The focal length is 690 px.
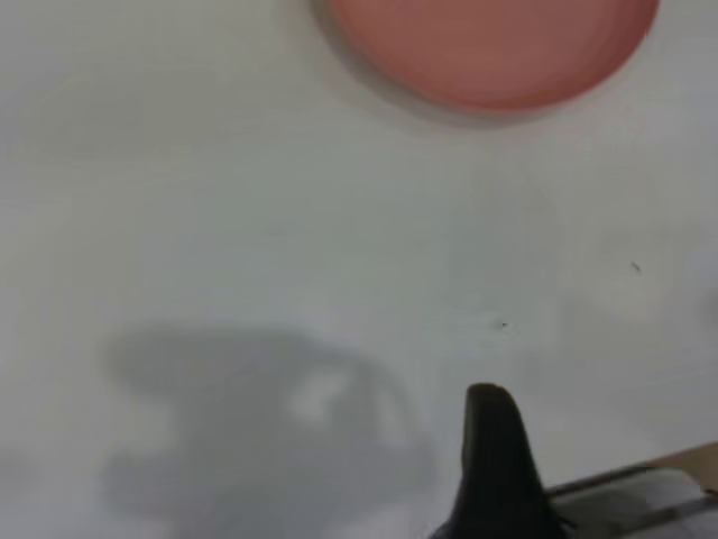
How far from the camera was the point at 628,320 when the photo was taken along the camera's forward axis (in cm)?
37.7

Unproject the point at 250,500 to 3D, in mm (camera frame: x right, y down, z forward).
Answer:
(-56, 107, 332)

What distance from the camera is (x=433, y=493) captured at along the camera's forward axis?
0.349 metres

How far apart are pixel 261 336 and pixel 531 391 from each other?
0.472 feet

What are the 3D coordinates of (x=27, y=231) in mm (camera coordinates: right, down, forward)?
(-160, -22, 327)

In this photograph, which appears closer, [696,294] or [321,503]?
[321,503]

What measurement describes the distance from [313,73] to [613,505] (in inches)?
10.85

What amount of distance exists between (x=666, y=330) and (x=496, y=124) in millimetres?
147

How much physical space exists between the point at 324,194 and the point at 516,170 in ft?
0.348

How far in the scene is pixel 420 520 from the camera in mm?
347

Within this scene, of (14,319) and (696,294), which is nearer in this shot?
(14,319)

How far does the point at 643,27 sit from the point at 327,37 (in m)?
0.170

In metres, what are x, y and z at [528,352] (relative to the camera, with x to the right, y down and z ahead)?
(0.086, 0.039, 0.366)

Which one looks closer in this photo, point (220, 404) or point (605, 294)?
point (220, 404)

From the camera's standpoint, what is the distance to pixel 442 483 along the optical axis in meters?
0.351

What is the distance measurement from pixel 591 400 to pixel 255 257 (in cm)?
19.3

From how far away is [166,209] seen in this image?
33.9 cm

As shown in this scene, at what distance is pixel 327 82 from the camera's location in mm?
360

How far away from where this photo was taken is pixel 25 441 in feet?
1.040

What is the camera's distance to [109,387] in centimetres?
32.6

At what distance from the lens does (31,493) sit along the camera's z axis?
0.315 meters
